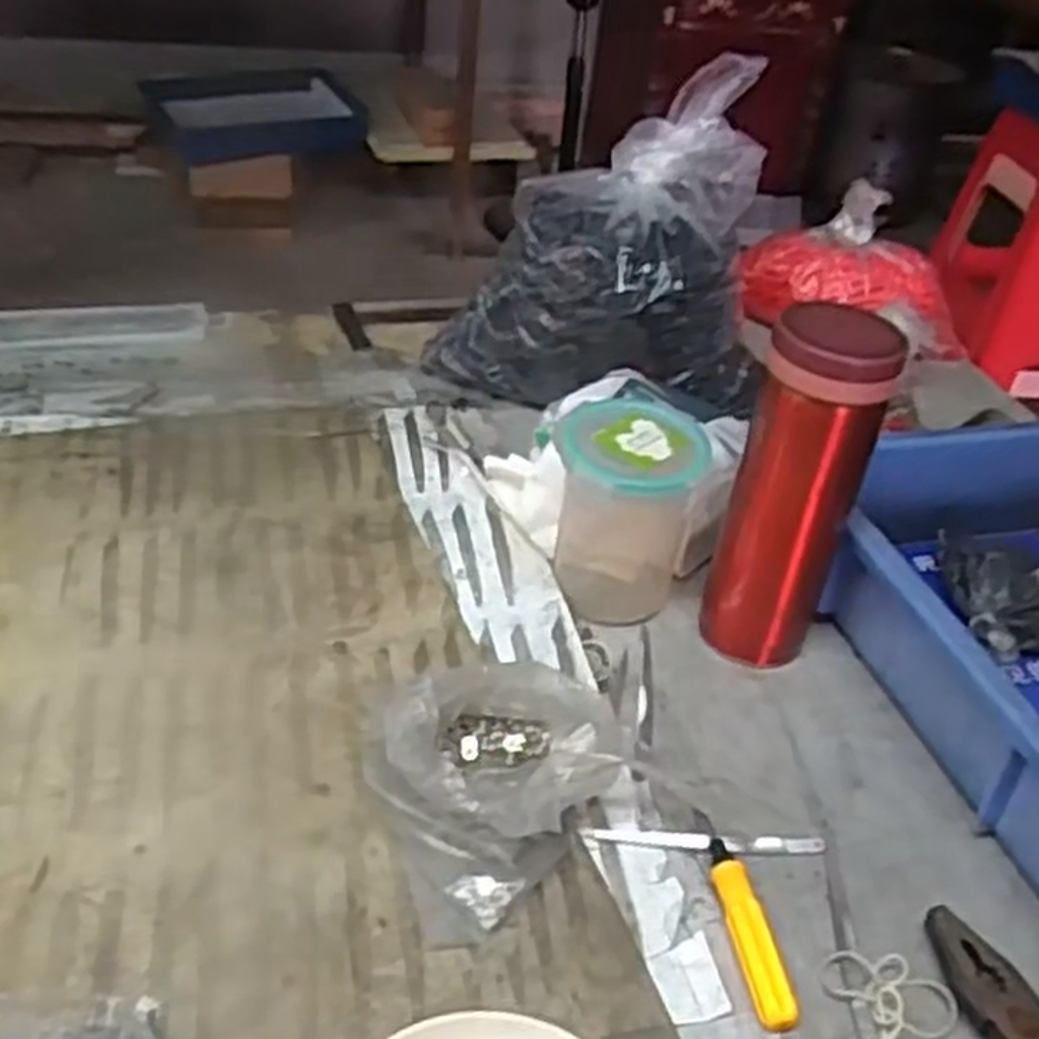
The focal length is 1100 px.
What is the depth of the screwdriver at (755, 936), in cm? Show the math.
Edge pixels: (715, 836), (783, 1032)
Physical size across the line of sight ~ 8.5 cm
Size in the image = sqrt((783 - 715)**2 + (1032 - 836)**2) = 207 px
Depth = focal length * physical size / size in the image = 1100 * 8.5 / 207 = 45.2 cm
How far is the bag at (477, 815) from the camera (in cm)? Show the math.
Edge pixels: (421, 878), (602, 696)
Physical size across the line of sight ~ 11.3 cm
Size in the image = sqrt((602 - 421)**2 + (878 - 696)**2) = 257 px
Depth = focal length * physical size / size in the image = 1100 * 11.3 / 257 = 48.4 cm
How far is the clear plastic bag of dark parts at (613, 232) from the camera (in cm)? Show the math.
Edge pixels: (730, 52), (732, 415)
Physical size across the line of sight ~ 23.9 cm
Size in the image = sqrt((732 - 730)**2 + (415 - 52)**2) = 363 px
Depth = focal length * physical size / size in the image = 1100 * 23.9 / 363 = 72.4 cm
